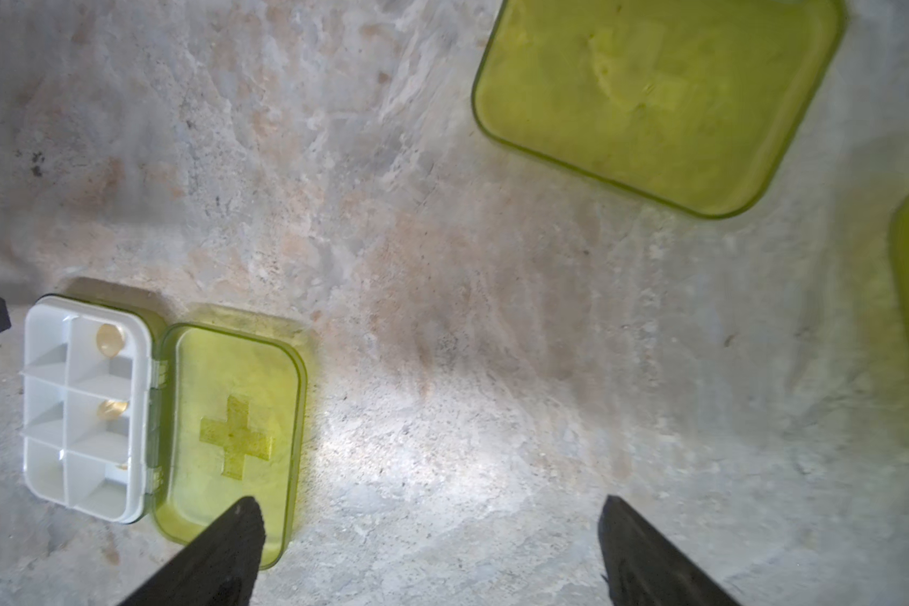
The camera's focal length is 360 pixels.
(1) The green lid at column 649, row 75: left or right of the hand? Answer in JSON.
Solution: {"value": "right"}
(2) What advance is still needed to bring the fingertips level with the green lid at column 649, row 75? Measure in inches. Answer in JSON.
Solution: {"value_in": 3.3}
